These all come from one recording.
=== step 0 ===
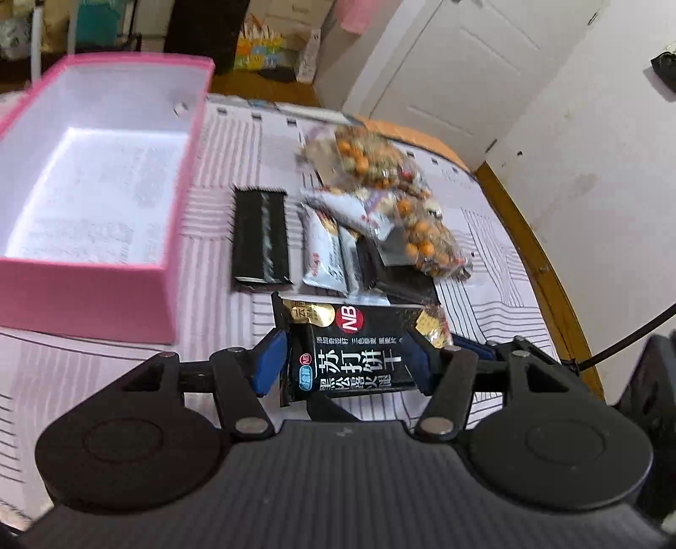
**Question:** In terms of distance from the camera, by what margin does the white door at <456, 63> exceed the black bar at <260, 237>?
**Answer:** The depth offset of the white door at <456, 63> relative to the black bar at <260, 237> is 846 mm.

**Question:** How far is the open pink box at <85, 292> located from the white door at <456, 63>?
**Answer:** The real-world distance between the open pink box at <85, 292> and the white door at <456, 63> is approximately 1494 mm.

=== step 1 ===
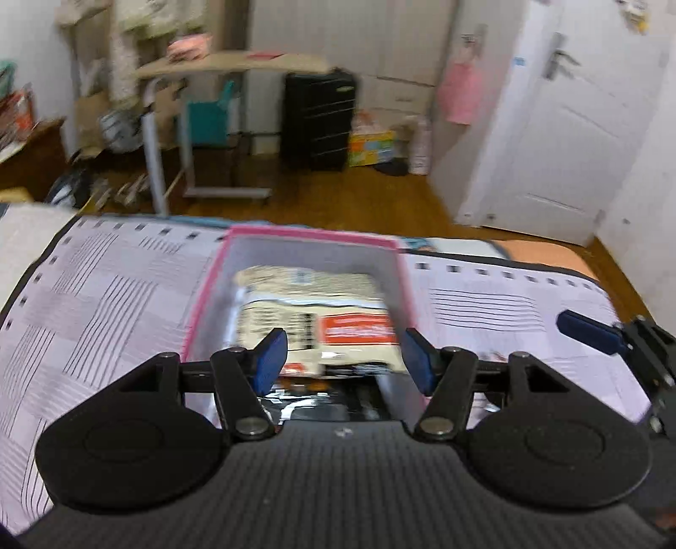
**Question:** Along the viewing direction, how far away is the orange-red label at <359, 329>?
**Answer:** The orange-red label at <359, 329> is at a depth of 281 mm.

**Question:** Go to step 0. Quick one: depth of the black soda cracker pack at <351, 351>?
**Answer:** The estimated depth of the black soda cracker pack at <351, 351> from the camera is 148 mm.

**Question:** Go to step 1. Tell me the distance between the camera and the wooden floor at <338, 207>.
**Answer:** The wooden floor at <338, 207> appears at a camera distance of 1354 mm.

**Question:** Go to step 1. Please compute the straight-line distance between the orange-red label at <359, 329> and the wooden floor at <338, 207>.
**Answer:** The segment joining the orange-red label at <359, 329> and the wooden floor at <338, 207> has a length of 1114 mm.

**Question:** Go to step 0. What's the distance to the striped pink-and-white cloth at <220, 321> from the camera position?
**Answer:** The distance between the camera and the striped pink-and-white cloth at <220, 321> comes out to 237 mm.

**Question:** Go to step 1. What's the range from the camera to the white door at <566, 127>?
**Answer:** The distance from the camera to the white door at <566, 127> is 1028 mm.

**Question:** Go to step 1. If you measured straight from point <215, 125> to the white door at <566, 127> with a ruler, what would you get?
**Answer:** distance from point <215, 125> to the white door at <566, 127> is roughly 1554 mm

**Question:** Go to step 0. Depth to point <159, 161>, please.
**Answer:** Point <159, 161> sits 303 mm from the camera.

